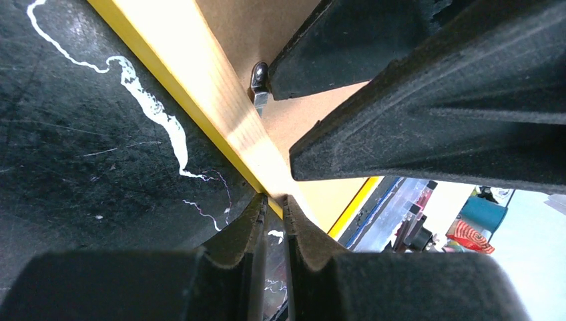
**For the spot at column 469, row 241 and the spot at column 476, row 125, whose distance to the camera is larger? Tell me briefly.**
the spot at column 469, row 241

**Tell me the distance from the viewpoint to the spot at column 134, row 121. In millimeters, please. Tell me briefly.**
It's 87 millimetres away.

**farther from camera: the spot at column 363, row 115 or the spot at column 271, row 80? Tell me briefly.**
The spot at column 271, row 80 is farther.

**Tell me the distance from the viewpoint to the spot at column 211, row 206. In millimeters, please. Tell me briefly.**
Its depth is about 138 millimetres.

